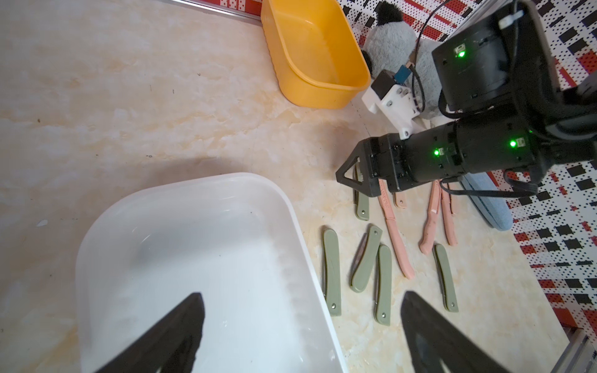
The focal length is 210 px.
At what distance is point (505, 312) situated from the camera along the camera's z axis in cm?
38.8

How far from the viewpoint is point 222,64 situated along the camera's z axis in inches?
12.99

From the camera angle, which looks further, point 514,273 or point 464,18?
point 464,18

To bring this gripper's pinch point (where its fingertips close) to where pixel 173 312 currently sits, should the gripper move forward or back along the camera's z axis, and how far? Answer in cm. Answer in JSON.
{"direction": "back", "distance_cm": 1.7}

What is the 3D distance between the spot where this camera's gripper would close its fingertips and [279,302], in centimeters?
16.3

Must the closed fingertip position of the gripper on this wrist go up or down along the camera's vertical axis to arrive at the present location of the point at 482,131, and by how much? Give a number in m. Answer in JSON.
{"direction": "up", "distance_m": 0.095}

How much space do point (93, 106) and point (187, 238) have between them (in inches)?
6.93

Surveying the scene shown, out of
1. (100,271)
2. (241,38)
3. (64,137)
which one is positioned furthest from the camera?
(241,38)

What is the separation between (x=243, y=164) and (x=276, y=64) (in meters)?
0.18

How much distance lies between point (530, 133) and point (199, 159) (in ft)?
1.06

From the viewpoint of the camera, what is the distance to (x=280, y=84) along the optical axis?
34.5 cm

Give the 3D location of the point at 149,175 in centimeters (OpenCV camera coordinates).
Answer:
(-16.8, -0.9, 23.2)

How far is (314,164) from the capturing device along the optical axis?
332 millimetres

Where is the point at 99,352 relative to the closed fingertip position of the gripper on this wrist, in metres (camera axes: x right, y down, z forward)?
(-0.127, 0.049, 0.036)

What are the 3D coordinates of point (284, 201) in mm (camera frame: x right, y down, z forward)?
(-17, 17, 218)

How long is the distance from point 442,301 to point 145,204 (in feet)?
1.39

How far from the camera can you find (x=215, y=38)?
0.34 m

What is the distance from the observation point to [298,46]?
42.0 cm

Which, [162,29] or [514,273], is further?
[514,273]

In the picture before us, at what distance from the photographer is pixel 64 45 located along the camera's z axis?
245 millimetres

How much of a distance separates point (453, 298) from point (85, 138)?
1.759 feet

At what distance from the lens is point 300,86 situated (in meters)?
0.32

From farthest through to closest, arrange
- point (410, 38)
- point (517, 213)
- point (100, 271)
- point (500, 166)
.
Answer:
point (517, 213)
point (410, 38)
point (500, 166)
point (100, 271)

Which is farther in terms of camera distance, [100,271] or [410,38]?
[410,38]

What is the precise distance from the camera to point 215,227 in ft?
0.79

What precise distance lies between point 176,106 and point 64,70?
0.11m

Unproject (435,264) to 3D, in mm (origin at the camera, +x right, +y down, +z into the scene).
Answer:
(232, 130, 359)
